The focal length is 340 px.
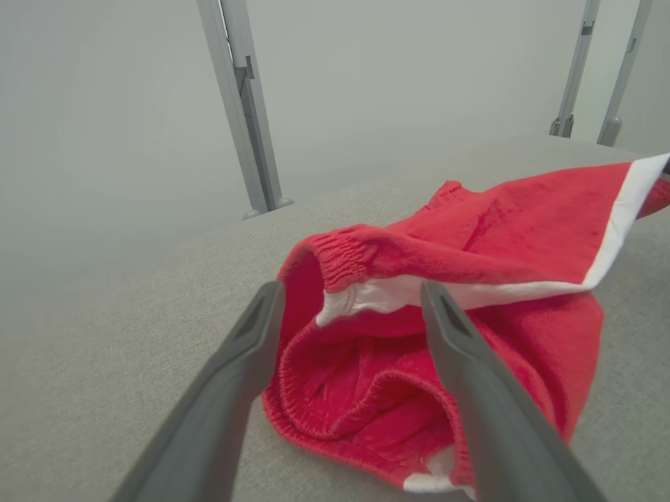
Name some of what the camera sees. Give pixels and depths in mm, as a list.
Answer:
- gathered waistband (344, 255): 138 mm

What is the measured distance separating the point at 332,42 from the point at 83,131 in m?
0.43

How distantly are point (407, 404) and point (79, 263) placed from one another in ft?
2.02

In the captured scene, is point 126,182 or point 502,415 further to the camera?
point 126,182

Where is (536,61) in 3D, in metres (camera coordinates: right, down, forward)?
(0.549, -0.521, 0.906)

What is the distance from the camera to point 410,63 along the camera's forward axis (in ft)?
2.38

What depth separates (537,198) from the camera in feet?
0.75

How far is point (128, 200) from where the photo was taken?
0.57m

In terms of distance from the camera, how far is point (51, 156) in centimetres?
49.8

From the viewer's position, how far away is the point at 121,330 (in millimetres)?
249

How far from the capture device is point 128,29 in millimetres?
483

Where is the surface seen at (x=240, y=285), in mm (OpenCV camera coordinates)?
(-75, 28, 276)

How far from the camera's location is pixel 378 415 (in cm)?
15.3

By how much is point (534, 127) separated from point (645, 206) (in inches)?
38.14

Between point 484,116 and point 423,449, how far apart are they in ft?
3.12

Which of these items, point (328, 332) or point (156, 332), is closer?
point (328, 332)

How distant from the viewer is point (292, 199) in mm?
731

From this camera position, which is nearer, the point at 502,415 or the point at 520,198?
the point at 502,415
